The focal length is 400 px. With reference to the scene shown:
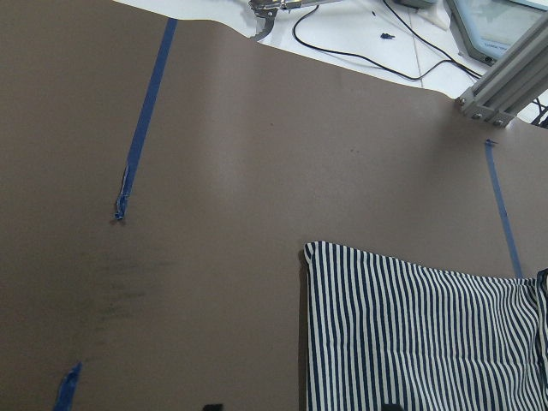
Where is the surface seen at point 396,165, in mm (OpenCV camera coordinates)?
(132, -46, 434)

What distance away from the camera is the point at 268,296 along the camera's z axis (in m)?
0.324

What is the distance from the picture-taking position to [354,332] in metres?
0.328

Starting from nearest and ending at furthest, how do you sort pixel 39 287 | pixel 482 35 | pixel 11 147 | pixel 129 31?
1. pixel 39 287
2. pixel 11 147
3. pixel 129 31
4. pixel 482 35

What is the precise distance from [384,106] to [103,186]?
32.6cm

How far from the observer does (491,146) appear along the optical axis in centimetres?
49.8

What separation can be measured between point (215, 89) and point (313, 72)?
12.6 cm

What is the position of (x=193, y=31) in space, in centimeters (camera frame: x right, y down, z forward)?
(-8.9, -19.4, 43.7)

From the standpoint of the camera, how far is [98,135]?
0.345 m

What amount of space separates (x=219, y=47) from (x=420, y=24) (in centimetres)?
52.2

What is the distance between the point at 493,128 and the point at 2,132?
54.3 centimetres

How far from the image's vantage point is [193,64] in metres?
0.415

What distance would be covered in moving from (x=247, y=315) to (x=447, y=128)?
1.128ft

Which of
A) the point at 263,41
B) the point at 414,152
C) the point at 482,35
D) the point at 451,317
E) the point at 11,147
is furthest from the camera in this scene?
the point at 482,35

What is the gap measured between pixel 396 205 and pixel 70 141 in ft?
1.019

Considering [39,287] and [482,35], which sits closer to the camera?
[39,287]

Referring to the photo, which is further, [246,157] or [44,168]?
[246,157]

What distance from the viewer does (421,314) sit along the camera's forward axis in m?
0.351

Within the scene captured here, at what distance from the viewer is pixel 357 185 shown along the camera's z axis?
15.97 inches

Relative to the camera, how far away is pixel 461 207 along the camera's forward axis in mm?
434

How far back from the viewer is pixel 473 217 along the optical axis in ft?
1.419

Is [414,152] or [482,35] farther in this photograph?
[482,35]

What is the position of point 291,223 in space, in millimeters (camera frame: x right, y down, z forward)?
(16, 14, 362)
